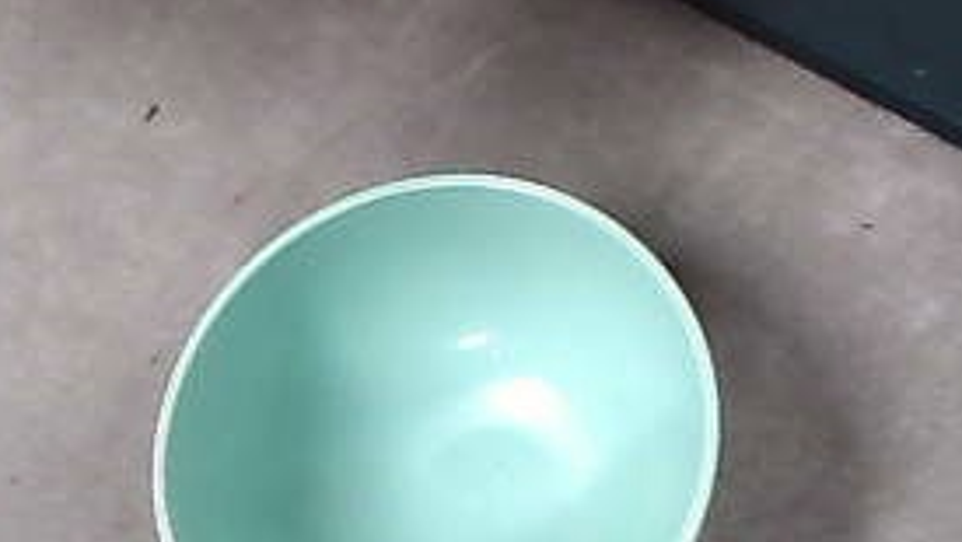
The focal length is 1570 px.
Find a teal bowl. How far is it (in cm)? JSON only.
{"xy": [435, 473], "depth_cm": 37.1}
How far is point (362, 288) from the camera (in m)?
0.362
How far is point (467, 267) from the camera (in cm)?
35.9
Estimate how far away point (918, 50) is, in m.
0.370
